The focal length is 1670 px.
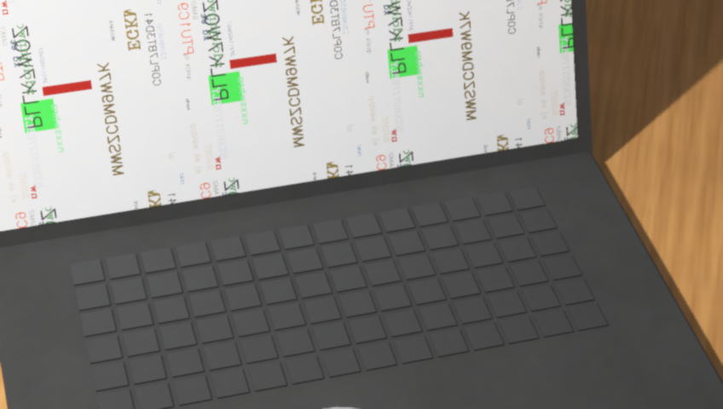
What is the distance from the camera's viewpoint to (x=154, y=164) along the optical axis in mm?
906

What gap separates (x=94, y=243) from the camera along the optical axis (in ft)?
2.962

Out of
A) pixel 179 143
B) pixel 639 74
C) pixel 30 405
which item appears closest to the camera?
pixel 30 405

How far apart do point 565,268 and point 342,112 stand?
15.0 centimetres

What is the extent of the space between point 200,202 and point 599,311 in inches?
8.87

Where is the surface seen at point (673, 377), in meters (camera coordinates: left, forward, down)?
(-0.157, 0.841, 0.087)

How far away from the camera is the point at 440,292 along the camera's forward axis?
0.880m

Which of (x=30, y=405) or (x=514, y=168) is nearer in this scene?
(x=30, y=405)

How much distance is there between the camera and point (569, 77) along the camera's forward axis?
3.127ft

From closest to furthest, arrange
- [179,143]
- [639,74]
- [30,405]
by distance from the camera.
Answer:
[30,405], [179,143], [639,74]

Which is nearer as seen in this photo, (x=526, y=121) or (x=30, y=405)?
(x=30, y=405)

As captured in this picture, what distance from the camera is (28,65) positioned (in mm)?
874

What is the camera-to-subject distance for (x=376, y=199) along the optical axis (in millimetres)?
935

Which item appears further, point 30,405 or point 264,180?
point 264,180

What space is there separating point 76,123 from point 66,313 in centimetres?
10.3

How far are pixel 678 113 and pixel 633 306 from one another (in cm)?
18.4

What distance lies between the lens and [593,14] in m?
1.092

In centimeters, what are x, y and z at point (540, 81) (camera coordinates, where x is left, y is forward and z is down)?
(-10.1, 94.9, -7.0)

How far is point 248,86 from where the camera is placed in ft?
2.975

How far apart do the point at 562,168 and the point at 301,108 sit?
0.157 m

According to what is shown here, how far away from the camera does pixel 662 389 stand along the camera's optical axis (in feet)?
2.741

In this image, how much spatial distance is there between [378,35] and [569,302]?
18.0 centimetres

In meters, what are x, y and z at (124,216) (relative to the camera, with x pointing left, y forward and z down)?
(0.129, 0.911, 0.007)
